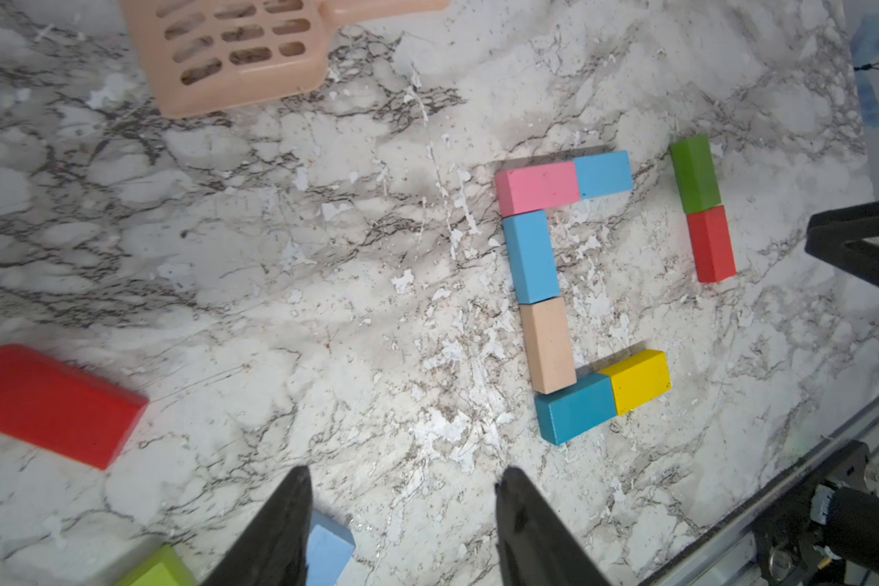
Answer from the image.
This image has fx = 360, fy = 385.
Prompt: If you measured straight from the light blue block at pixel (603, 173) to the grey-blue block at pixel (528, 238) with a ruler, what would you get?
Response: About 8.6 cm

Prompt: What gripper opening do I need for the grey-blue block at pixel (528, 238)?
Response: About 3.2 cm

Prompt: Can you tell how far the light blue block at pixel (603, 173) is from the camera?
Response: About 27.6 cm

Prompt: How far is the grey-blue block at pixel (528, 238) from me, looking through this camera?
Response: About 25.1 cm

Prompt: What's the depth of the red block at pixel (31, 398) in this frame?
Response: About 15.7 cm

